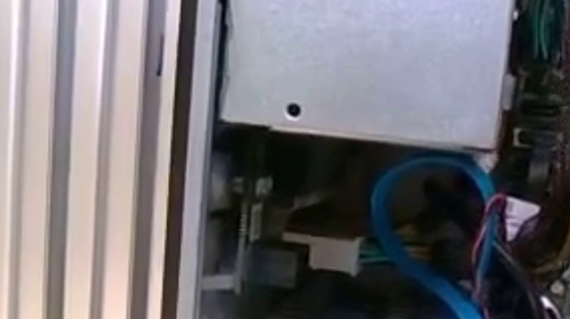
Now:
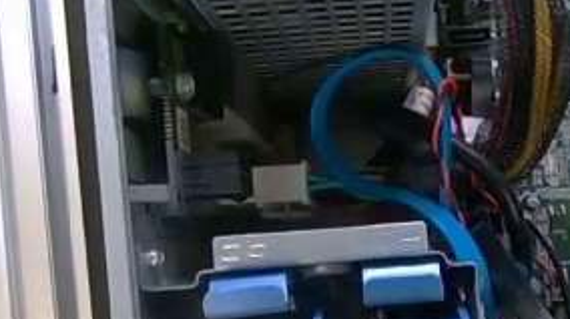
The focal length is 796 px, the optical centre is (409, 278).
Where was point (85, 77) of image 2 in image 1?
[178, 201]
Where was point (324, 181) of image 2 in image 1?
[373, 255]
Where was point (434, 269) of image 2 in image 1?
out of view
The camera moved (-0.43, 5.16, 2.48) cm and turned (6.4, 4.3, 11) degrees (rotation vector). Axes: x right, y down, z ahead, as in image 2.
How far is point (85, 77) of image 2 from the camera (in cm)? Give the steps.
Same point in image 1: (178, 201)
Lens distortion: small
Corrected for the turn = (178, 201) rotated by (-6.4, -4.3, -11) degrees = (110, 341)
Parallax in y = 341 - 77 = 264 px
Pixels from centre = 341 - 278 = 63 px
Depth = (focal length * move down - pixels from centre * move ahead) / parallax = (796 * 5.16 - 63 * 2.48) / 264 = (4107.36 - 156.24) / 264 = 3951.12 / 264 = 15.0 cm
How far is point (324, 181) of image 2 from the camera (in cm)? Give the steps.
Same point in image 1: (373, 255)
Lens distortion: small
Corrected for the turn = (373, 255) rotated by (-6.4, -4.3, -11) degrees = (318, 357)
Parallax in y = 357 - 181 = 176 px
Pixels from centre = 357 - 278 = 79 px
Depth = (focal length * move down - pixels from centre * move ahead) / parallax = (796 * 5.16 - 79 * 2.48) / 176 = (4107.36 - 195.92) / 176 = 3911.44 / 176 = 22.2 cm
